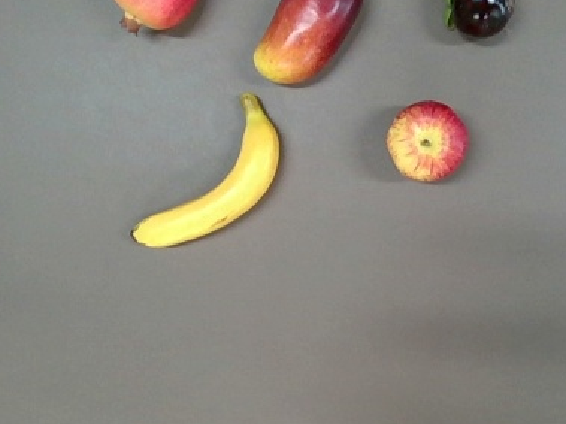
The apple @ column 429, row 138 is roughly 2.8 inches across.
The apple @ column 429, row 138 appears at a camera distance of 20.7 inches.
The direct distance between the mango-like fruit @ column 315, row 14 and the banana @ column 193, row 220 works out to 8.9 inches.
